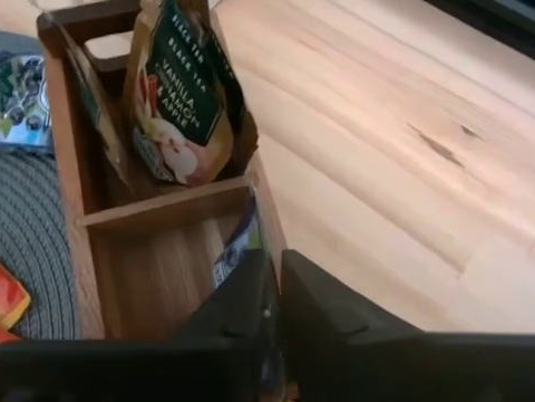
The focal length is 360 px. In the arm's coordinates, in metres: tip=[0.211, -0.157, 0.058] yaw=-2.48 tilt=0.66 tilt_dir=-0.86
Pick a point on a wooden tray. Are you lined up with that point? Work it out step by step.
Wooden tray: pixel (146, 241)
Where the gripper would land, going straight down: (268, 283)
Offset right in the image ≈ -0.058 m
Offset up in the image ≈ 0.018 m
Image right, in the arm's axes = (cos(yaw), sin(yaw)) = (cos(-2.48), sin(-2.48)) = (-0.789, -0.614)
Image up, in the arm's axes = (-sin(yaw), cos(yaw)) = (0.614, -0.789)
Move = offset right · image right + offset up · image up = -0.058 · (-0.789, -0.614) + 0.018 · (0.614, -0.789) = (0.057, 0.021) m
New position = tip + move = (0.211, -0.157) + (0.057, 0.021) = (0.268, -0.136) m
Length of the move = √(0.057² + 0.021²) = 0.061 m
Lined up (within 0.02 m)? 0.061 ≥ 0.02, so no
